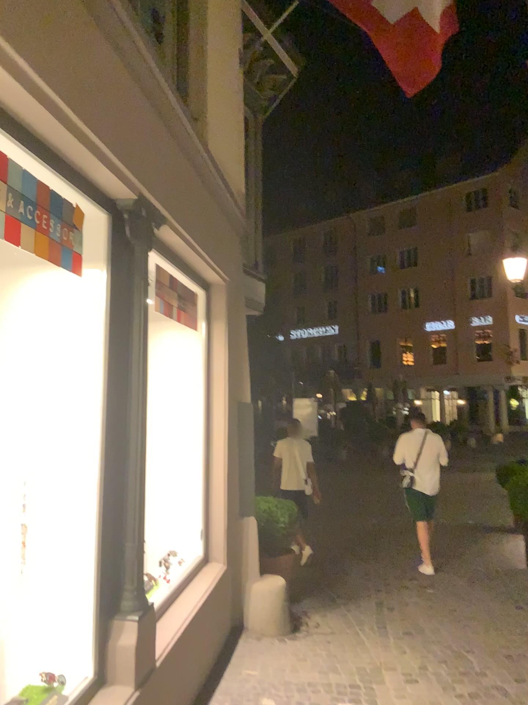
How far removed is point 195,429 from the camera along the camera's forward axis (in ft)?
15.6

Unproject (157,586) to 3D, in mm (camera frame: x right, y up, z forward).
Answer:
(-629, -1432, 3488)

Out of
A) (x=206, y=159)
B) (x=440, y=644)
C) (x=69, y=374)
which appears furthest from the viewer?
(x=440, y=644)

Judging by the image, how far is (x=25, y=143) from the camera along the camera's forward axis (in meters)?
2.12

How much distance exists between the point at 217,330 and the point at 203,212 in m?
1.18

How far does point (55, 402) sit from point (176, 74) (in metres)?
2.41

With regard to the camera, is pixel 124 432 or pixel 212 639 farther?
pixel 212 639

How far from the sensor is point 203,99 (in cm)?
425

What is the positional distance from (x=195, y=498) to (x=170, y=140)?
276 centimetres

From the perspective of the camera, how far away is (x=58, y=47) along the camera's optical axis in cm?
195

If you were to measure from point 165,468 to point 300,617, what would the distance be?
1714 millimetres

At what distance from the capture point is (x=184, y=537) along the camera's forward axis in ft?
15.2

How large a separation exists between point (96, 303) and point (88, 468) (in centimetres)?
77

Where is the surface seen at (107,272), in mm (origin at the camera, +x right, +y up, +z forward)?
(-731, 338, 2762)

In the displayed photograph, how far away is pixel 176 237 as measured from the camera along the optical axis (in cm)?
353

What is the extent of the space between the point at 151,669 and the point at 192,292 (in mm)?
2646

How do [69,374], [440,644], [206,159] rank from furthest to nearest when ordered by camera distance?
[440,644], [206,159], [69,374]

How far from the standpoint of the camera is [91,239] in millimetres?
2617

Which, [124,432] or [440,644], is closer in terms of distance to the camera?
[124,432]

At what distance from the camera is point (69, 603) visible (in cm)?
268

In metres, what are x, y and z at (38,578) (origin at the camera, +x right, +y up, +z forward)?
(-1.03, -1.07, 2.70)

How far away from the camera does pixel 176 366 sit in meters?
4.85

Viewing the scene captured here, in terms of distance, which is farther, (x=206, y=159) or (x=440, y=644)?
(x=440, y=644)
